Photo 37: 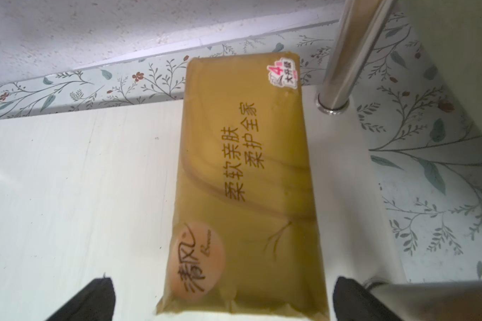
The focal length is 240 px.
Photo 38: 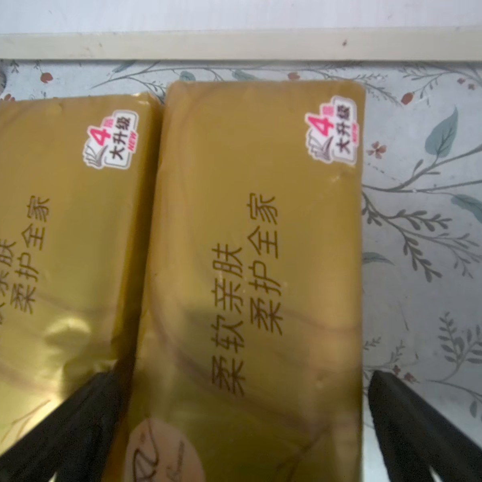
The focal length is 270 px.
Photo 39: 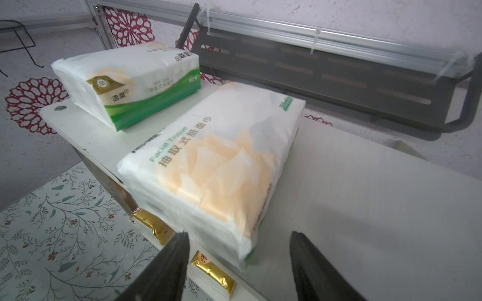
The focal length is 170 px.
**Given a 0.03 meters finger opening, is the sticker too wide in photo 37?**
nope

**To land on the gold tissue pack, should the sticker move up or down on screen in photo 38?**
down

